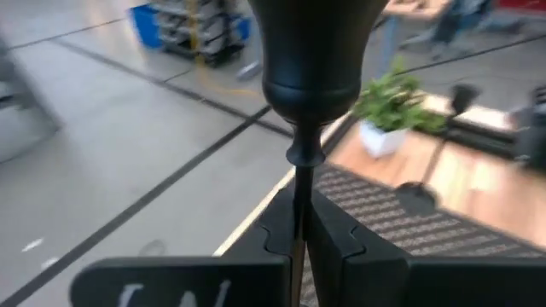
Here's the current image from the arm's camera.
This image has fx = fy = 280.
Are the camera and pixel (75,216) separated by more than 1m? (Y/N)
Y.
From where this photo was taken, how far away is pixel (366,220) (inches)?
Roughly 11in.
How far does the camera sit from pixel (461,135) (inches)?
I'd estimate 22in.
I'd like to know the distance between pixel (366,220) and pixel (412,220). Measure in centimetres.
Best guess: 5cm.
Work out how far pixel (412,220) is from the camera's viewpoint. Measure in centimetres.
About 28cm from the camera.
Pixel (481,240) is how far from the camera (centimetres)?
Looks like 26cm.
